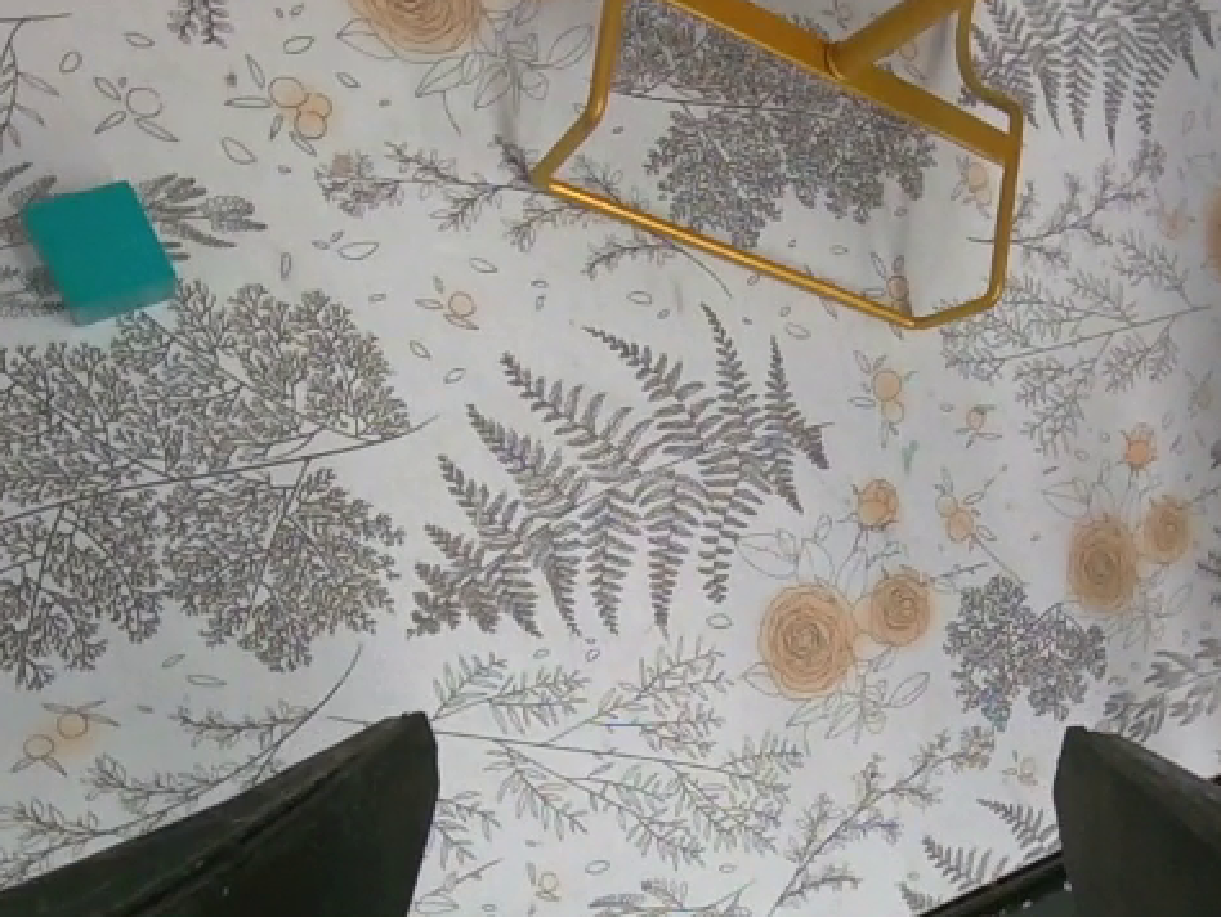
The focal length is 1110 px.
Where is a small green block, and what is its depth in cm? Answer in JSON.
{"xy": [91, 230], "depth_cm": 26.4}
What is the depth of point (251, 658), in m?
0.30
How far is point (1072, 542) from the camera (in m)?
0.45
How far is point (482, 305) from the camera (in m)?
0.33
